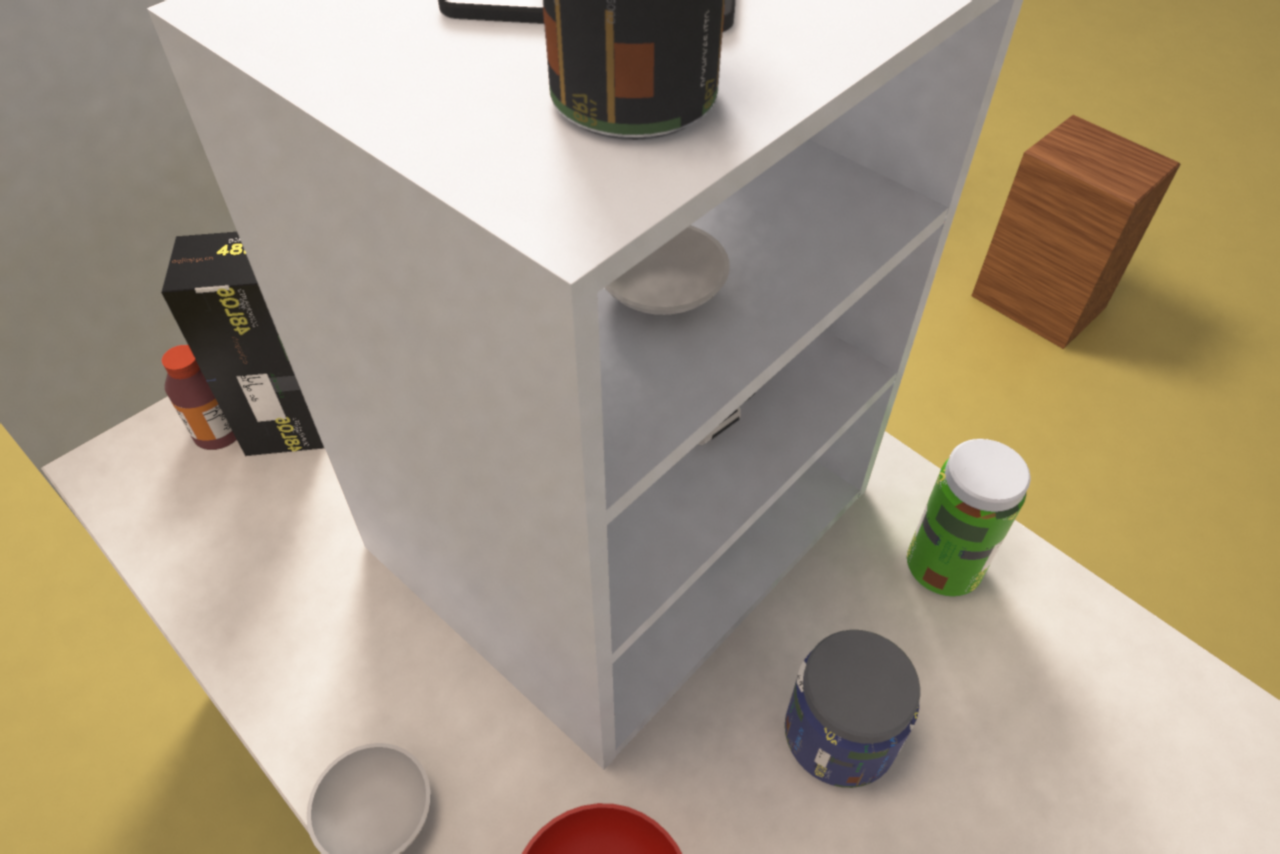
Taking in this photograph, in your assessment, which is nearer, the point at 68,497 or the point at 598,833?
the point at 598,833

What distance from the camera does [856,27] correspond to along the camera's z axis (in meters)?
0.464

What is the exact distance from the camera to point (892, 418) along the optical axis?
215.2 centimetres

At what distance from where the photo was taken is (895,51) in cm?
45.0

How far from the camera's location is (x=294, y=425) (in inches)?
35.04

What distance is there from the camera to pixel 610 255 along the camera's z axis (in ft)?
1.175

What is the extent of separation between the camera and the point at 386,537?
774 mm

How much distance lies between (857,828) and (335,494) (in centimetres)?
53.0

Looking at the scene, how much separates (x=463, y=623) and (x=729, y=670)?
0.713 ft

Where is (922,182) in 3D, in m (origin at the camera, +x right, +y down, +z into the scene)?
(0.186, -0.161, 0.633)

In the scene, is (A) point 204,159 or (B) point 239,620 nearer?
(B) point 239,620

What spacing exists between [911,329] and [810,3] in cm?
30.0

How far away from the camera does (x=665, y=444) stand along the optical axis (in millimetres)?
504

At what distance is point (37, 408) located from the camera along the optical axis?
115.6cm

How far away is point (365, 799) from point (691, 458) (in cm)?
34.8

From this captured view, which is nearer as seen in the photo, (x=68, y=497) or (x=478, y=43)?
(x=478, y=43)

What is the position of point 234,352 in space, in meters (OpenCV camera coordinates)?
(-0.341, -0.063, 0.810)
